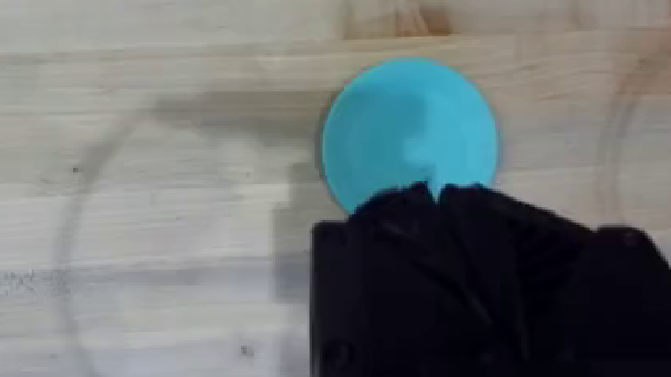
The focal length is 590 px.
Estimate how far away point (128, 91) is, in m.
0.380
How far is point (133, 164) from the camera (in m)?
0.381
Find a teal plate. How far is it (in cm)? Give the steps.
Pixel: (411, 133)
Edge pixels: (322, 145), (490, 113)
Apparent span = sqrt((490 - 322)^2 + (145 - 113)^2) = 171 px
Physical span: about 11.2 cm
Distance from the camera = focal length * physical span / apparent span = 590 * 11.2 / 171 = 38.6 cm
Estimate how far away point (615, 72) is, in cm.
39.4
